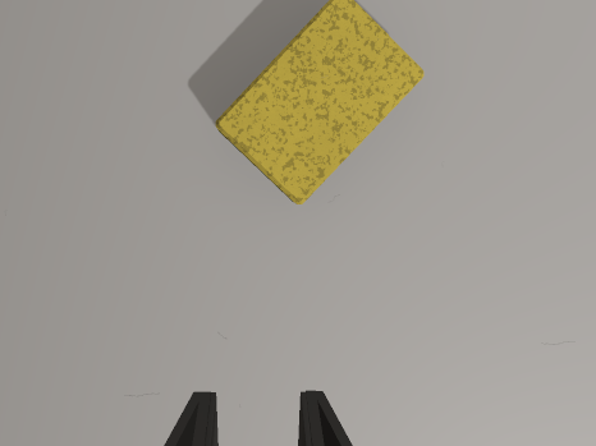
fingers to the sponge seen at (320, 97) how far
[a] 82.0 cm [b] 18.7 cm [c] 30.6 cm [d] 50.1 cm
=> [b]
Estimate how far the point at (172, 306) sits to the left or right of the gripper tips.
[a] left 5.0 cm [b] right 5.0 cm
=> [a]
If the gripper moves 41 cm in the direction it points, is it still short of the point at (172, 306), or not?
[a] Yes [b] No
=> [b]
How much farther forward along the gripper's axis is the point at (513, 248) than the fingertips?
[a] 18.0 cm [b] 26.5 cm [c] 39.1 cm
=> [a]
